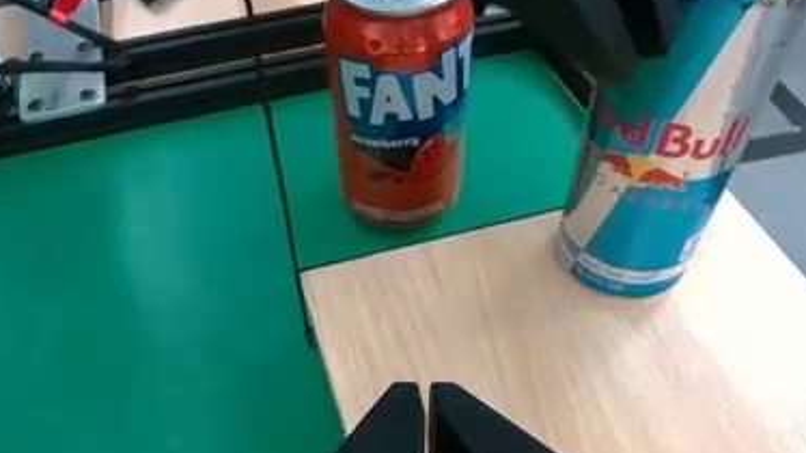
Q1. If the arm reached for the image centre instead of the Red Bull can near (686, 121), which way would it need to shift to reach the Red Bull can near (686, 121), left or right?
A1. Right.

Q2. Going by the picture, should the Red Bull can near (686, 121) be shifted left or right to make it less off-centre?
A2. Left.

